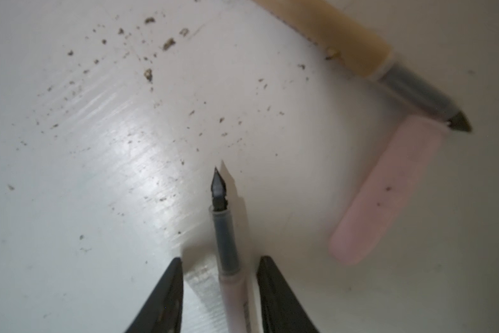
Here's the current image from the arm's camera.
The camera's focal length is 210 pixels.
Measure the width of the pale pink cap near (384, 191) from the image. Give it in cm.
The pale pink cap near (384, 191): about 1.9 cm.
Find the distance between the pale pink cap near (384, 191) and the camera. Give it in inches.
I'd estimate 3.4 in.
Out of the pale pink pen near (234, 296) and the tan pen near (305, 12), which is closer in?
The tan pen is in front.
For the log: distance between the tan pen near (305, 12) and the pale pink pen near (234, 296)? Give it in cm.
It's about 10.9 cm.
